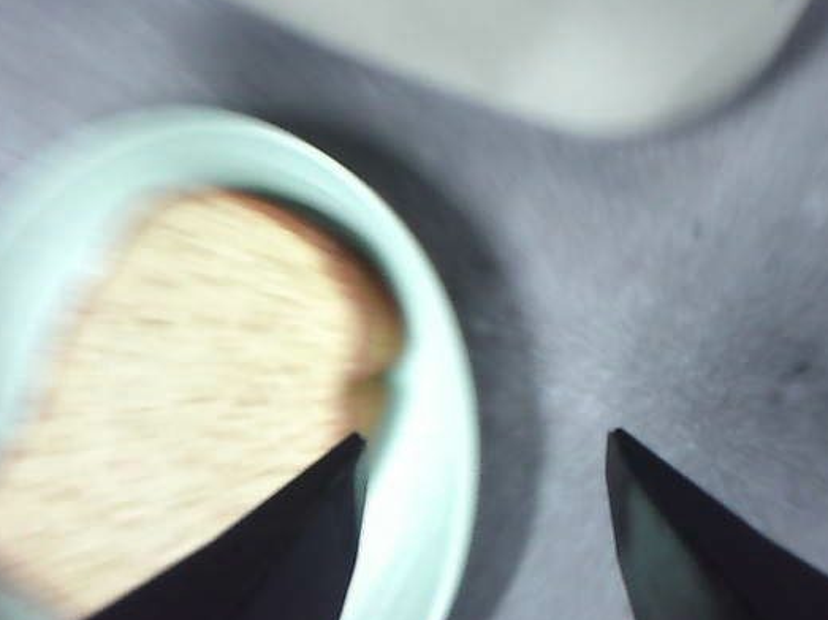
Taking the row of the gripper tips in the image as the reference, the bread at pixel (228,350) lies above it.
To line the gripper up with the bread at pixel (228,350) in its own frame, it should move 7.6 centimeters to the left and 2.3 centimeters down.
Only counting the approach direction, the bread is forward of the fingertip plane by 8.7 centimeters.
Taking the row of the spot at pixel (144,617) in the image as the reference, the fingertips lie above it.
